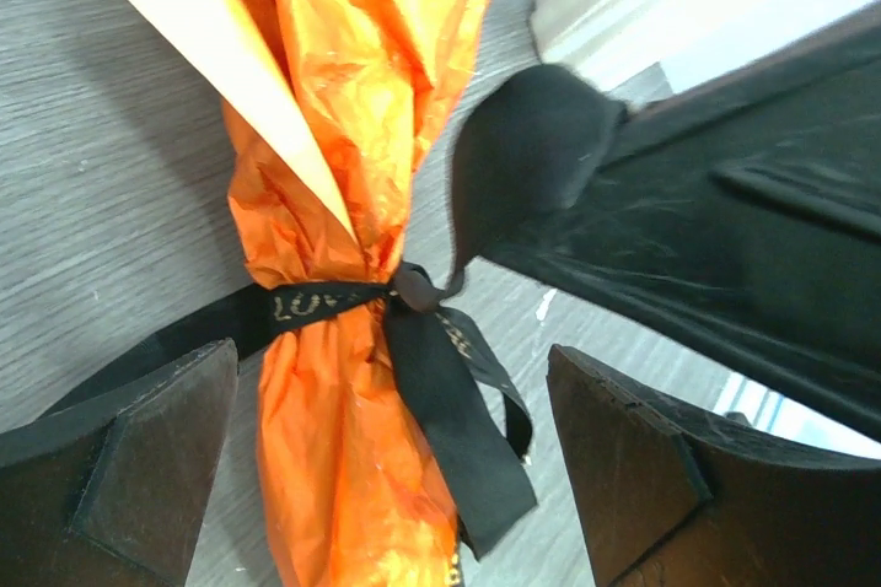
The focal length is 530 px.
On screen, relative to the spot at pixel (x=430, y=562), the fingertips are higher.
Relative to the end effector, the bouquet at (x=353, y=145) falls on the left.
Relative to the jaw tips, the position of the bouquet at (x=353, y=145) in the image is higher.
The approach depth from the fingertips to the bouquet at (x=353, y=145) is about 55 millimeters.
